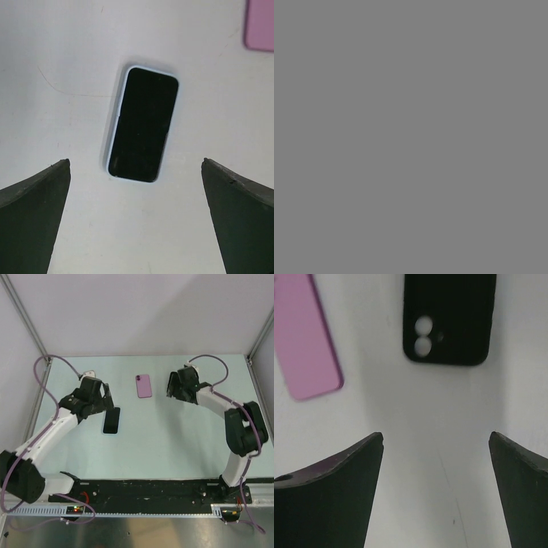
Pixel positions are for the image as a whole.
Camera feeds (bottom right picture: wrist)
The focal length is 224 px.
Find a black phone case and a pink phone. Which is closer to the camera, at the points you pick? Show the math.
Black phone case: pixel (449, 320), depth: about 20.0 cm
Pink phone: pixel (301, 337), depth: about 24.9 cm
Comparison: 20.0 < 24.9
Closer: black phone case
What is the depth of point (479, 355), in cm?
19.9
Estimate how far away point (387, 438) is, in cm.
24.1
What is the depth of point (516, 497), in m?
0.099
